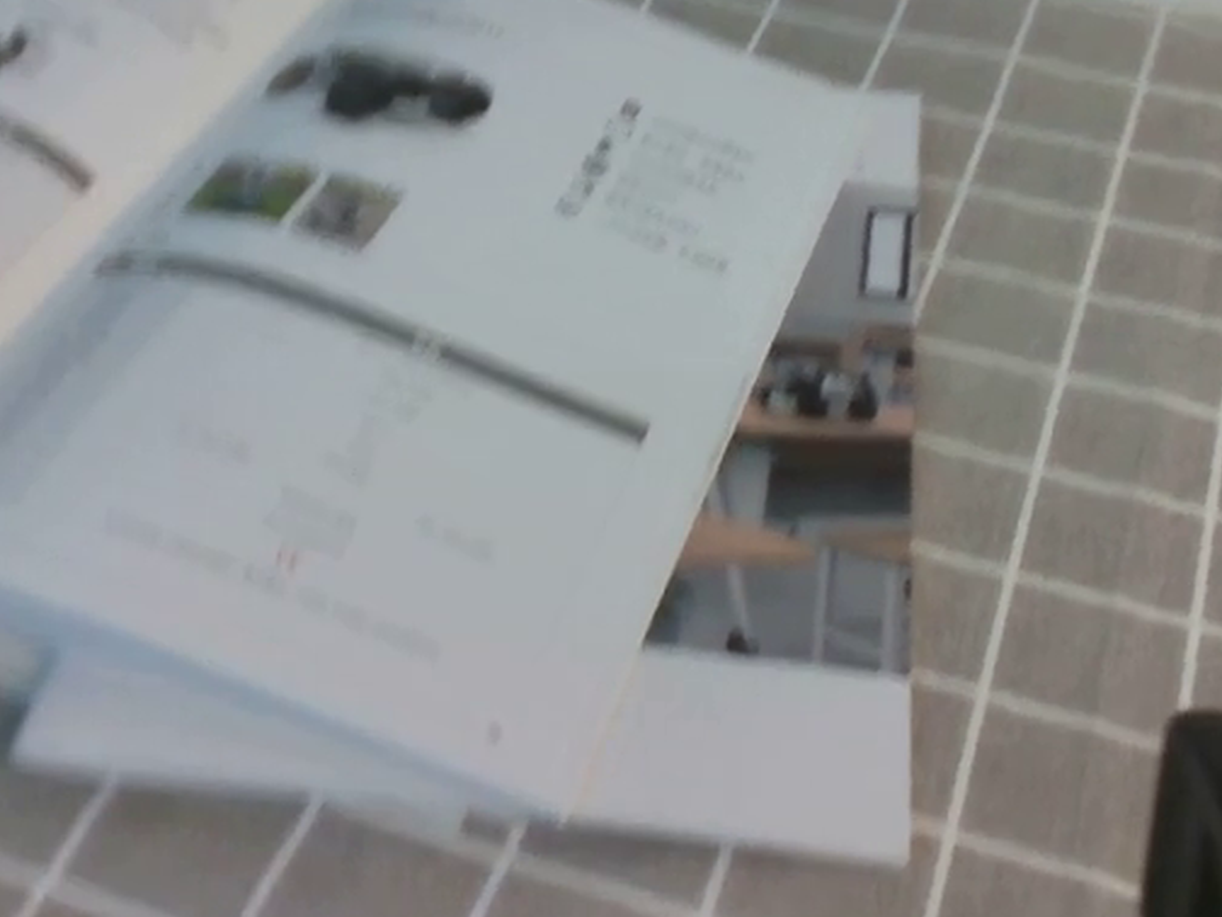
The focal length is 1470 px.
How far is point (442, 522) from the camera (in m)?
0.385
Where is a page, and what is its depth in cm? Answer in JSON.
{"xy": [389, 403], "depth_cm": 40.5}
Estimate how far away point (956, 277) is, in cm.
47.2
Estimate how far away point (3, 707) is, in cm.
36.6
